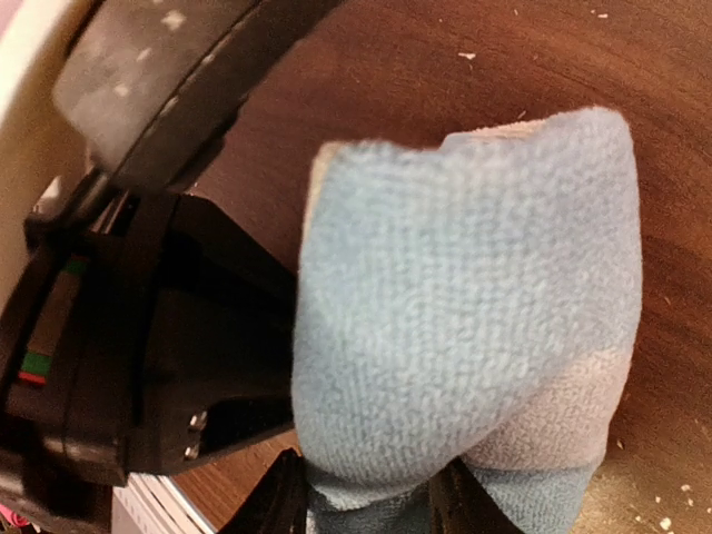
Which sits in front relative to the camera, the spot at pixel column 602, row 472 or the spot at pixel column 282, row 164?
spot at pixel column 602, row 472
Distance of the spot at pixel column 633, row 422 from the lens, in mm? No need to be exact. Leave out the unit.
86
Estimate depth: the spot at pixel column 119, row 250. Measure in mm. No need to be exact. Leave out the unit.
67
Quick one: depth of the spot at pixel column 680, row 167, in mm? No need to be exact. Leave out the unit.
77
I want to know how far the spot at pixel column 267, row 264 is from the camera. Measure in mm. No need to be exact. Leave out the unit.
98
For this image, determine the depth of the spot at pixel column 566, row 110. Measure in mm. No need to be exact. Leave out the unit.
93
